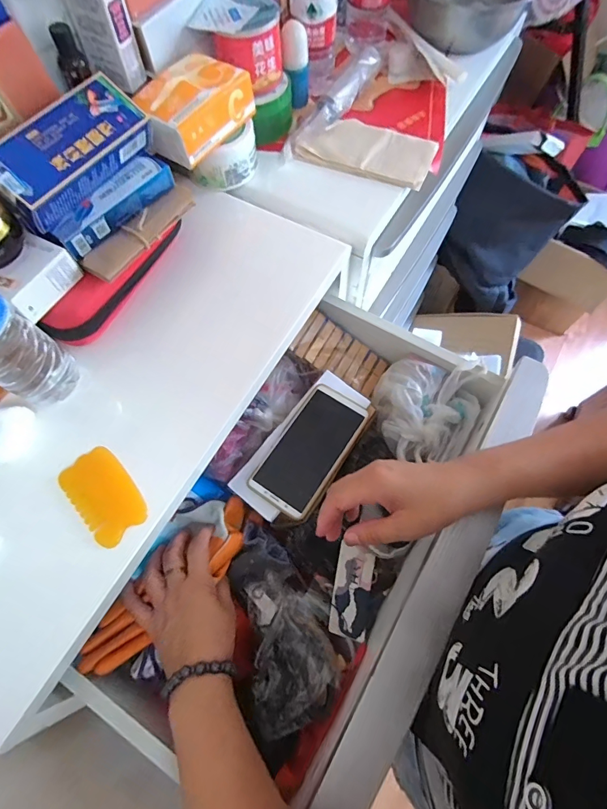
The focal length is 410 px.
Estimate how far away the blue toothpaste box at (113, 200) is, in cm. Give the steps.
Edge pixels: (59, 245), (165, 162)
Actual size ≈ 13.9 cm
Apparent size = √((165 − 59)² + (245 − 162)²) = 135 px
Distance from the camera = focal length × actual size / apparent size = 410 × 13.9 / 135 = 42.2 cm
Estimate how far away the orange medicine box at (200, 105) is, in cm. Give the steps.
Edge pixels: (152, 153), (246, 71)
Actual size ≈ 14.2 cm
Apparent size = √((246 − 152)² + (153 − 71)²) = 125 px
Distance from the camera = focal length × actual size / apparent size = 410 × 14.2 / 125 = 46.6 cm
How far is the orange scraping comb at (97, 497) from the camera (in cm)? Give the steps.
Edge pixels: (78, 457), (127, 530)
Actual size ≈ 8.3 cm
Apparent size = √((127 − 78)² + (530 − 457)²) = 88 px
Distance from the camera = focal length × actual size / apparent size = 410 × 8.3 / 88 = 38.7 cm
